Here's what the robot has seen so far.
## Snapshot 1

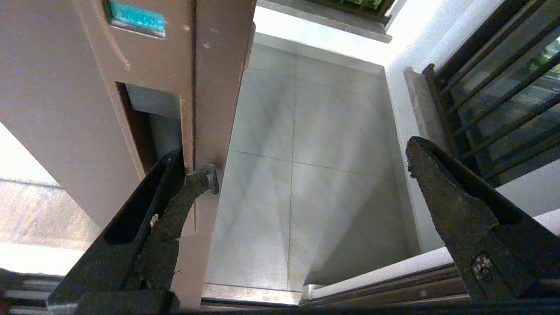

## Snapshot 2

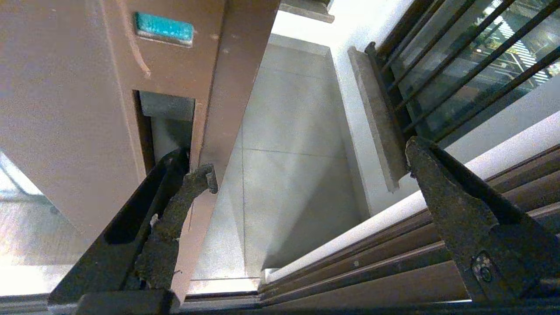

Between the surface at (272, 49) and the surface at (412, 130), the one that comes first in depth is the surface at (412, 130).
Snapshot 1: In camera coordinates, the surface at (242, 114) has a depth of 1.36 meters.
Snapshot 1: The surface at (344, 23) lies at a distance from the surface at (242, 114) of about 0.74 meters.
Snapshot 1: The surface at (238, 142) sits 1.29 meters from the camera.
